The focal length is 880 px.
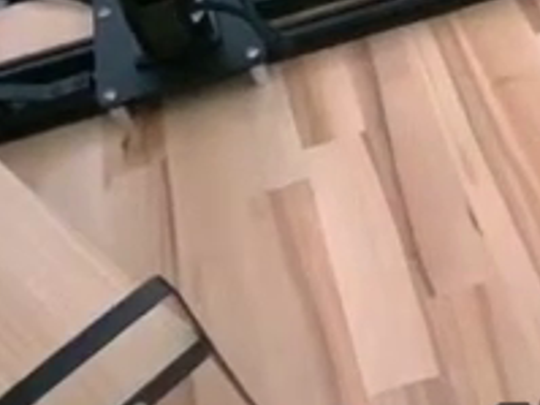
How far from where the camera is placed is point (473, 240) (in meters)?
0.521

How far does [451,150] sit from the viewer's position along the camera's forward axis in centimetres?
57.6

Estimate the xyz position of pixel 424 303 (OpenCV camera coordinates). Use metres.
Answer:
(0.089, 0.058, 0.500)

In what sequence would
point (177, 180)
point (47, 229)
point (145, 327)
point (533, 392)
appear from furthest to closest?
1. point (177, 180)
2. point (533, 392)
3. point (47, 229)
4. point (145, 327)

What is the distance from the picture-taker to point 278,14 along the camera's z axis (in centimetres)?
71.4

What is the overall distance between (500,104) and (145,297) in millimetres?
356

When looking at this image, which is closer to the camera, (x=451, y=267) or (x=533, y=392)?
(x=533, y=392)

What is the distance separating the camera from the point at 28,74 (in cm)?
73.6

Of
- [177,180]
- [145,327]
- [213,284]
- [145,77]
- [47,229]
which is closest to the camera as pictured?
[145,327]

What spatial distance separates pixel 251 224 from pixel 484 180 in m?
0.152

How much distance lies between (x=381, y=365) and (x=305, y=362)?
4.4cm

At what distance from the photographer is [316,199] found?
582mm

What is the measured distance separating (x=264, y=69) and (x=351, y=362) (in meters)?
0.279

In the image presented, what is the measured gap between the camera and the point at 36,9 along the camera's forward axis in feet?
2.707

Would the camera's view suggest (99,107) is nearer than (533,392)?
No

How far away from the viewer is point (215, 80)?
2.209ft

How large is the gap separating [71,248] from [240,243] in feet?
0.636

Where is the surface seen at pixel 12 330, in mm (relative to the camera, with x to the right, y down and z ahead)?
(-98, 51, 370)

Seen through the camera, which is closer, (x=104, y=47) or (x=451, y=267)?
(x=451, y=267)

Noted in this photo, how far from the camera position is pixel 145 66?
0.688 metres

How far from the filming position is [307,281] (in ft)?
1.762

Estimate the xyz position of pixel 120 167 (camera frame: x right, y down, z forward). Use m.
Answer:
(-0.100, -0.023, 0.657)

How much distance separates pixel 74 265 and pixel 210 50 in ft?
1.076
